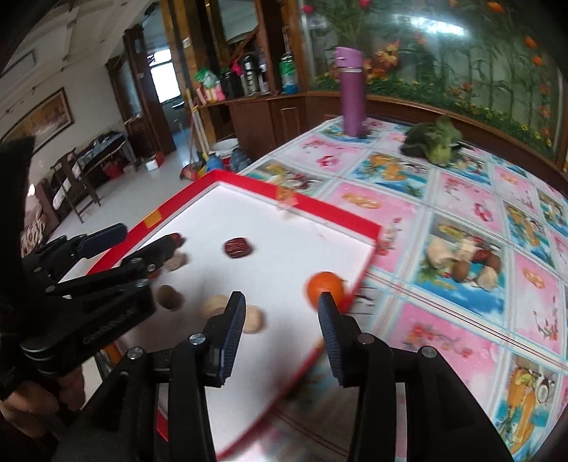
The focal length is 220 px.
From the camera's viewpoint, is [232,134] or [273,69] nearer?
[273,69]

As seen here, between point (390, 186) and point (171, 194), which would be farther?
point (171, 194)

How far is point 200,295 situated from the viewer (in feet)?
0.653

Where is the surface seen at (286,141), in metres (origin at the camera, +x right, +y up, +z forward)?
(0.038, 0.718, 1.475)

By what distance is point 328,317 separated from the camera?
0.311 feet

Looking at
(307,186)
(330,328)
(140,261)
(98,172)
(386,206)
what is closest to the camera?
(330,328)

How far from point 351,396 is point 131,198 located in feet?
9.249

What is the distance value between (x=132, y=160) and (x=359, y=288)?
12.870 ft

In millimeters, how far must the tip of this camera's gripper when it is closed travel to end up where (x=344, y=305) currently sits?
55

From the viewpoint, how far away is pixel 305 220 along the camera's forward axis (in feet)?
0.850

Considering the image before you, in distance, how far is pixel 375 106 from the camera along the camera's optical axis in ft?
3.308

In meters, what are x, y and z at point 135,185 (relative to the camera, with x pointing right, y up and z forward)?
(-2.012, 0.755, 2.451)

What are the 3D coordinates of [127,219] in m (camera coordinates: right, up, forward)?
(-1.574, 0.213, 1.831)

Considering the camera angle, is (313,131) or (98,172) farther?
(98,172)

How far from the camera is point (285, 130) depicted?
1.412 m

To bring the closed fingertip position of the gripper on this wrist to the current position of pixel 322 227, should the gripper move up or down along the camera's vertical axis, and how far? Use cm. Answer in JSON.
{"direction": "up", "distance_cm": 5.1}

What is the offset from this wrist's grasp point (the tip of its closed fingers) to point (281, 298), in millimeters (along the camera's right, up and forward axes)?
(-1, -16, 61)

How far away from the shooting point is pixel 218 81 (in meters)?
1.361

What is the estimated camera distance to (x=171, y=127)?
11.045 ft

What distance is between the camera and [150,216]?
0.261 metres

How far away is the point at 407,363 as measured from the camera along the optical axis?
6.4cm

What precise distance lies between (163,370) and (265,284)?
0.144 metres

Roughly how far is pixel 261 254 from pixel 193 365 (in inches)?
6.70

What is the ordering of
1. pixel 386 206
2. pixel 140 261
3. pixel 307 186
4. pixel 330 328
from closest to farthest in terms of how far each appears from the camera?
pixel 330 328 → pixel 140 261 → pixel 386 206 → pixel 307 186

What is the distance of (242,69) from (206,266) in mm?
1853

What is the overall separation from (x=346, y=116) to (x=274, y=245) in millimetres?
396

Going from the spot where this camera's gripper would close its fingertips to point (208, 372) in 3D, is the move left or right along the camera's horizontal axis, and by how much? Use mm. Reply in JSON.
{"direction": "left", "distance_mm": 27}
